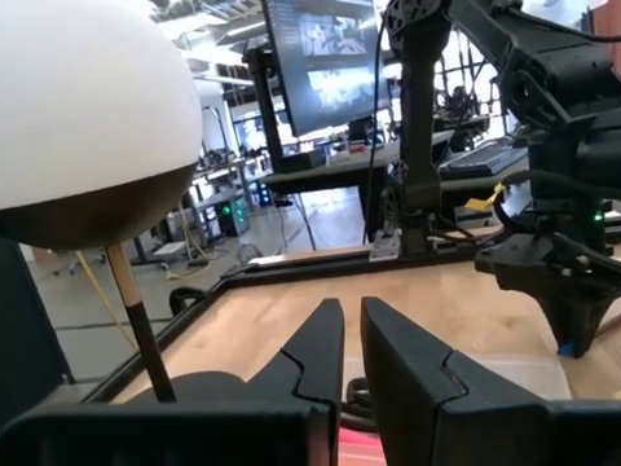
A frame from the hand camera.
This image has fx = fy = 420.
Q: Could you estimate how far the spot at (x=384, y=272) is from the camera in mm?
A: 719
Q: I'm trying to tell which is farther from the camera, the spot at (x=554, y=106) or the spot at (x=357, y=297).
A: spot at (x=357, y=297)
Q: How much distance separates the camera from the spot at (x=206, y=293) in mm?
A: 753
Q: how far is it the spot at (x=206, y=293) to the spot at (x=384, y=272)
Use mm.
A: 319
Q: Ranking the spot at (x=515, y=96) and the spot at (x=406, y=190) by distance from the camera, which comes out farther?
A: spot at (x=406, y=190)
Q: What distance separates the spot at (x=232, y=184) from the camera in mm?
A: 5182
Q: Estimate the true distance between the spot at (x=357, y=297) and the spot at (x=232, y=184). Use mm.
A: 4706
